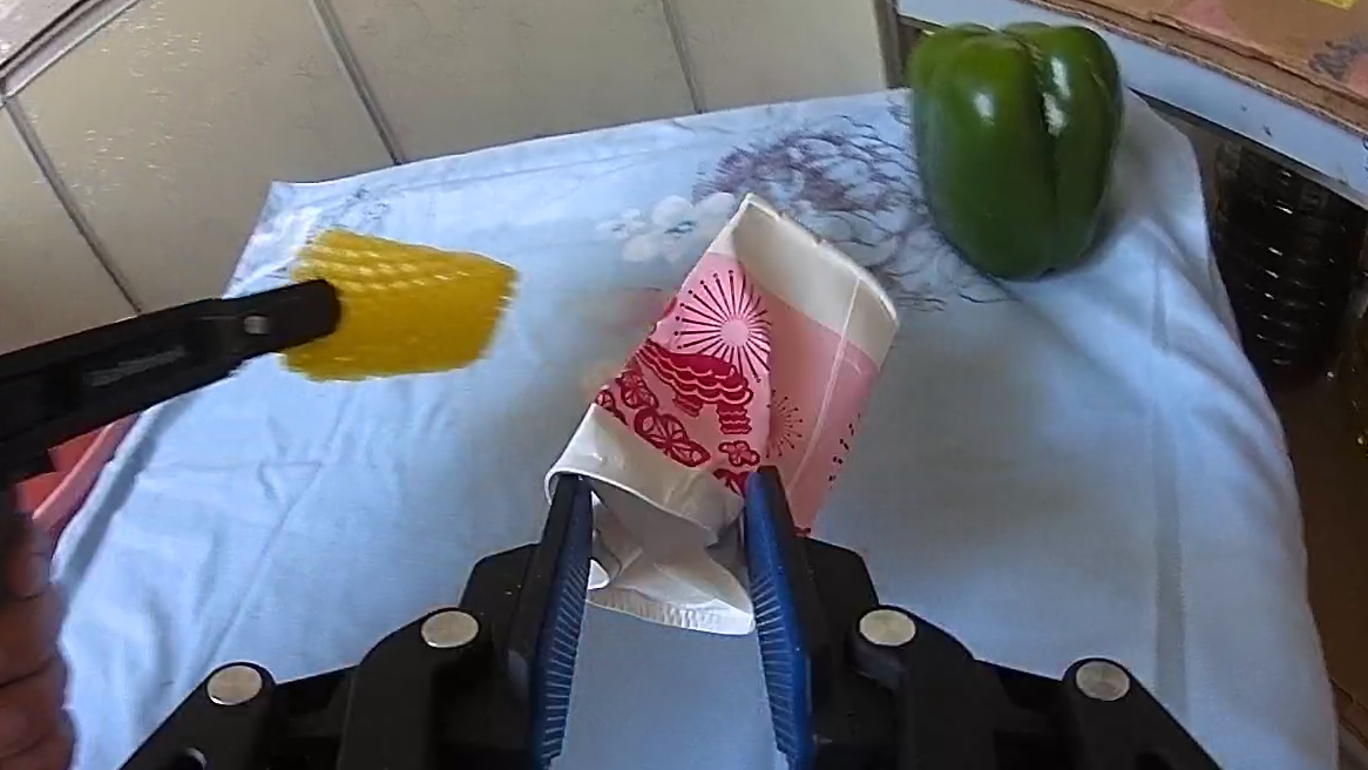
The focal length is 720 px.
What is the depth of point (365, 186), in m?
0.441
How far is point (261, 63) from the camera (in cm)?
69.5
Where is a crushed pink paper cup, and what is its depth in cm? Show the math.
Pixel: (770, 345)
Edge pixels: (614, 607), (839, 251)
Size in pixels = √((839 - 614)² + (607 - 251)²) = 421 px
Real size ≈ 9.1 cm
Distance = focal length × real size / size in pixels = 720 × 9.1 / 421 = 15.6 cm
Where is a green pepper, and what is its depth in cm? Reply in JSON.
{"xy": [1017, 113], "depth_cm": 19.9}
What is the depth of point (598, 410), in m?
0.133
